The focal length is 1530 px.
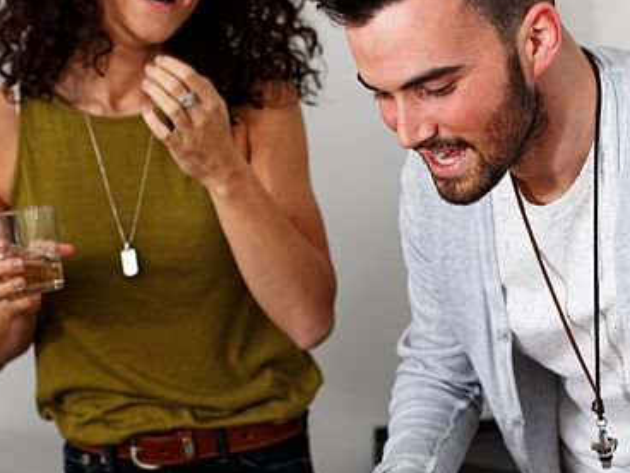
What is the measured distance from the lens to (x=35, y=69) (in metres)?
2.20

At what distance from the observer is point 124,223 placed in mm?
2174

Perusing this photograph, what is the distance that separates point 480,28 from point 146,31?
0.72 metres

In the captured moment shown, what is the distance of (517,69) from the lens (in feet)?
5.13

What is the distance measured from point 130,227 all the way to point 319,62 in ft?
3.09

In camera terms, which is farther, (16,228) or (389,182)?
(389,182)

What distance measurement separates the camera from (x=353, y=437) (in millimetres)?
3054

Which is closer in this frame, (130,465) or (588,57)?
(588,57)

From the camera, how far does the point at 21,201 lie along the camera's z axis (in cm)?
218

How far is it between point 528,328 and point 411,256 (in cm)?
23

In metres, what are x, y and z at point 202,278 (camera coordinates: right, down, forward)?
(-0.16, 0.06, 2.18)

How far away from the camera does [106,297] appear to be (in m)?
2.17

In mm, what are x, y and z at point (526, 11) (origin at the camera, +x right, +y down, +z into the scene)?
(214, -227, 1565)

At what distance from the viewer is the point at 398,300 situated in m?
3.11

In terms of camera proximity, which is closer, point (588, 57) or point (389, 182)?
point (588, 57)

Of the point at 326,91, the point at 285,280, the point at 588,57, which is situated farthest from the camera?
the point at 326,91

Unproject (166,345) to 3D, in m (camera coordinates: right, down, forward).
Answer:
(-0.21, 0.15, 2.16)

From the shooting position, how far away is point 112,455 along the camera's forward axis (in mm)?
2140

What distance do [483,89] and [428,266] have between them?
418 mm

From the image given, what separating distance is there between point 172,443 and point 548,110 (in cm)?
77

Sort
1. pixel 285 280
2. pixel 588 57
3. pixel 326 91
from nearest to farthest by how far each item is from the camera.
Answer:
pixel 588 57, pixel 285 280, pixel 326 91

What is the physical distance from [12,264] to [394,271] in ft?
4.16

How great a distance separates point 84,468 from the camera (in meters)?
2.17
